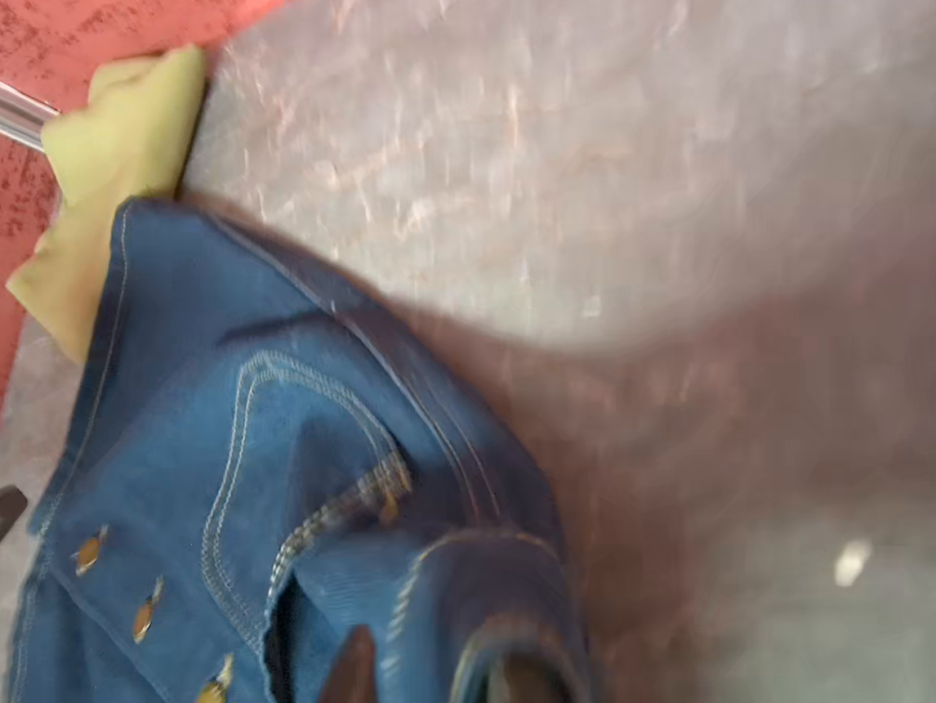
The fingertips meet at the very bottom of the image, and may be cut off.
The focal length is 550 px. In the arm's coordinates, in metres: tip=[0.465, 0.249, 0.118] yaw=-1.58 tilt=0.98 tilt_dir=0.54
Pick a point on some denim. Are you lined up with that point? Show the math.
Denim: pixel (256, 360)
Going straight down, the gripper lands at: (624, 612)
Offset right in the image ~ -0.153 m
Offset up in the image ~ 0.096 m
Image right, in the arm's axes = (cos(yaw), sin(yaw)) = (cos(-1.58), sin(-1.58)) = (-0.009, -1.000)
Image up, in the arm's axes = (-sin(yaw), cos(yaw)) = (1.000, -0.009)
Move = offset right * image right + offset up * image up = -0.153 * (-0.009, -1.000) + 0.096 * (1.000, -0.009) = (0.097, 0.152) m
Target = tip + move = (0.465, 0.249) + (0.097, 0.152) = (0.562, 0.401) m
Distance to move = sqrt(0.097**2 + 0.152**2) = 0.180 m
Lined up (within 0.02 m)? 0.180 >= 0.02, so no
